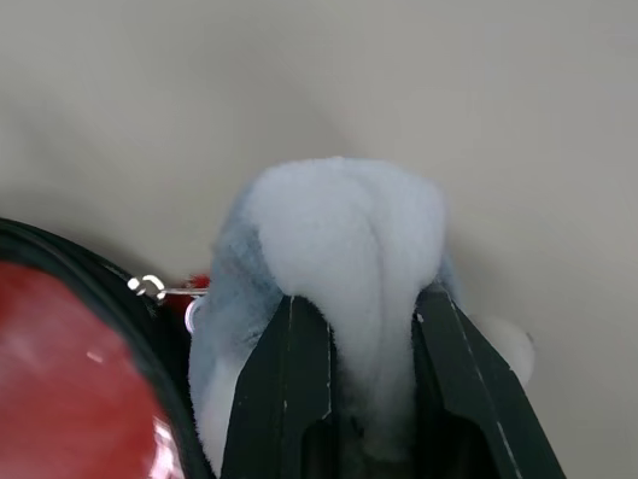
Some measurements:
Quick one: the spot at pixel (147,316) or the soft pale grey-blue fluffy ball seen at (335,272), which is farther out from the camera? I'd go with the spot at pixel (147,316).
